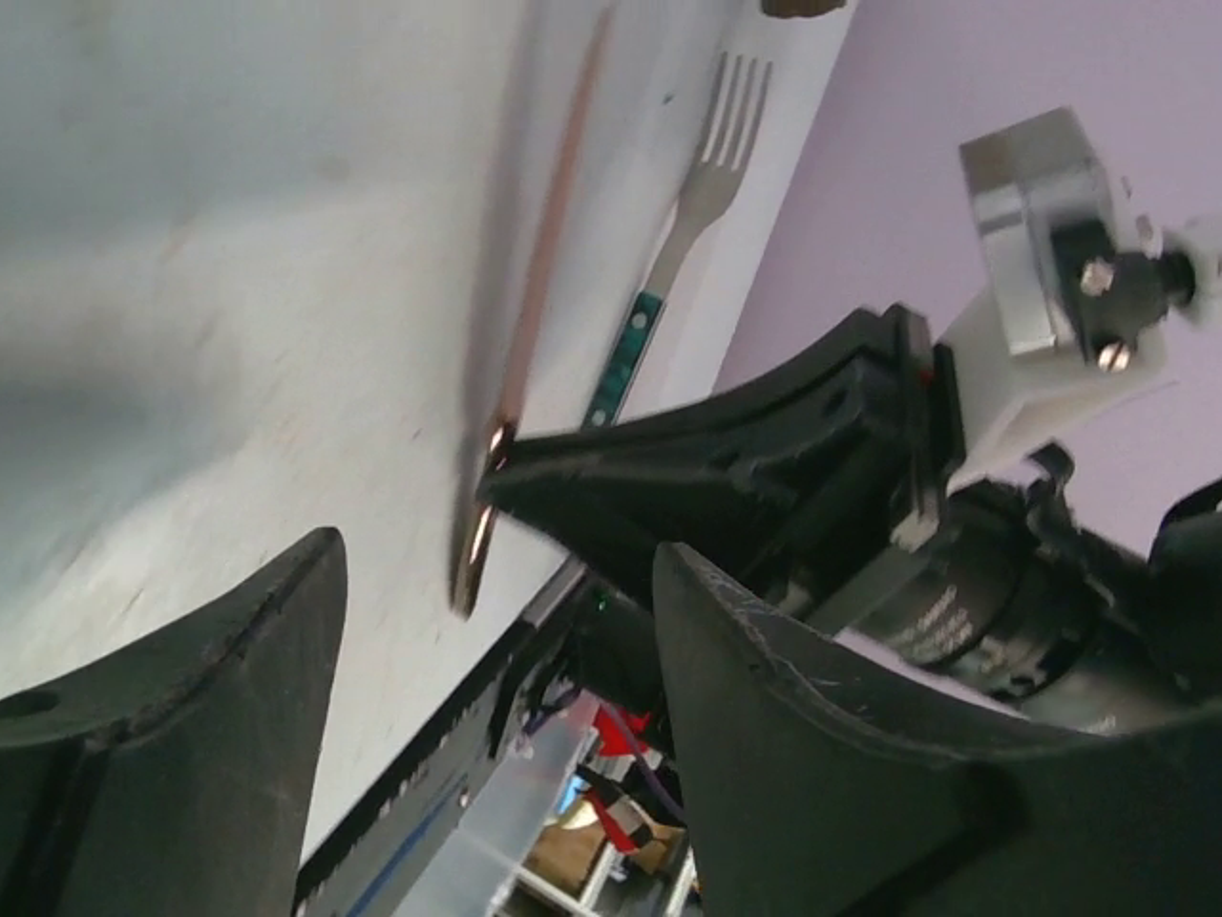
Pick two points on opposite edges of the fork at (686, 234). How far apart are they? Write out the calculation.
Real size: about 15.0 cm
Endpoints: (624, 402), (753, 57)
Size in pixels = sqrt((753 - 624)^2 + (402 - 57)^2) = 368 px
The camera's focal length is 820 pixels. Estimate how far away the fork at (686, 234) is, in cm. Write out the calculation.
Depth = focal length * real size / size in pixels = 820 * 15.0 / 368 = 33.4 cm
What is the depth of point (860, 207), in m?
0.644
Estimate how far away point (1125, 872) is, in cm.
4.1
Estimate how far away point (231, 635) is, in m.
0.096
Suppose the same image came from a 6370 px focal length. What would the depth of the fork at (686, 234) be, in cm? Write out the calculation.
Depth = focal length * real size / size in pixels = 6370 * 15.0 / 368 = 259.6 cm
